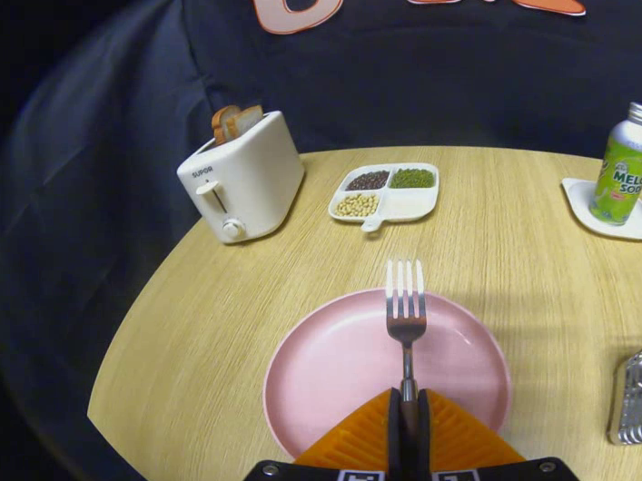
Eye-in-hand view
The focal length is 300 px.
1. Looking at this photo, is point (422, 211) or point (450, 350) farther from where the picture was taken? Answer in a sentence.
Point (422, 211) is further away.
2. Depth estimate for point (540, 281), please. Tell me briefly.
About 9.7 in.
3. From where this photo was taken, how far away is point (373, 121)? Tell me briefly.
Somewhere near 27.0 in.
